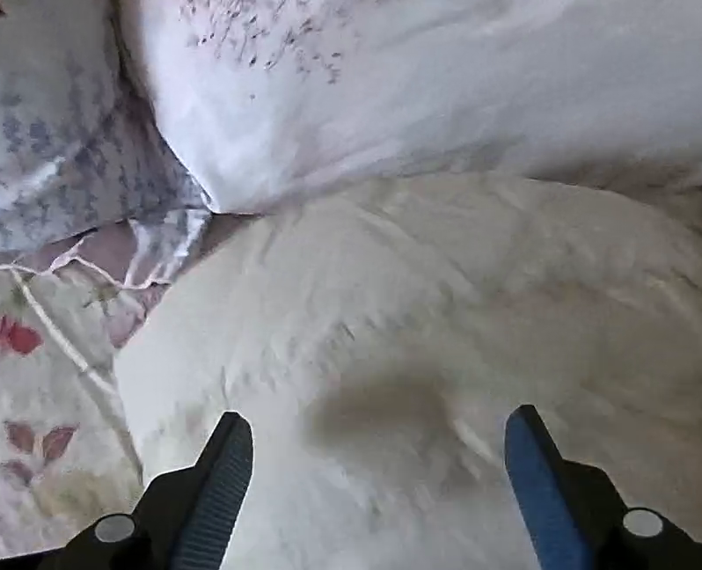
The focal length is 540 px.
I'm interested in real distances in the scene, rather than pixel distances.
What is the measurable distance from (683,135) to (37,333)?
0.372 m

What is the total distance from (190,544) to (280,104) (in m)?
0.177

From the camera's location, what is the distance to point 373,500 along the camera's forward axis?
129mm

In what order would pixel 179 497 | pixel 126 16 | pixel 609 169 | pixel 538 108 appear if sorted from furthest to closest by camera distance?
1. pixel 609 169
2. pixel 538 108
3. pixel 126 16
4. pixel 179 497

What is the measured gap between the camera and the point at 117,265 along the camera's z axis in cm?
25.5

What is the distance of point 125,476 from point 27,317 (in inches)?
3.67

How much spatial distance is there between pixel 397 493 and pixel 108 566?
80 mm

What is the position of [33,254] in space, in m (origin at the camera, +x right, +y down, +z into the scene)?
(-0.162, -0.016, 0.242)

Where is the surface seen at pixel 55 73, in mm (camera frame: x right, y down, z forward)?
(-117, -83, 179)

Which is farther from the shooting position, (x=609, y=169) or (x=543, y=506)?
(x=609, y=169)

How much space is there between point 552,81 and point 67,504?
0.287m

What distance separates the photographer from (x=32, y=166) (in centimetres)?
19.9

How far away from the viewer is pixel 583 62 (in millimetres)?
221

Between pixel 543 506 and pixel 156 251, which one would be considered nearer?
pixel 543 506

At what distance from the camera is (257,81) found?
0.205 m

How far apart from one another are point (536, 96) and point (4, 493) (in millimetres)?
301

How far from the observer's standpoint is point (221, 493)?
0.097 meters

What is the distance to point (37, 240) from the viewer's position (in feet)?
0.773

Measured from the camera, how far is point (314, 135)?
0.738ft

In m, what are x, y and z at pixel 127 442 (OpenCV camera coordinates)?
(-0.098, 0.068, 0.215)

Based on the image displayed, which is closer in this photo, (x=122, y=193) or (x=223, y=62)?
(x=223, y=62)

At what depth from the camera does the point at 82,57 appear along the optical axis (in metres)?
0.184

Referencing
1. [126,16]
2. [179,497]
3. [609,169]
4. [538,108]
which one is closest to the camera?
[179,497]
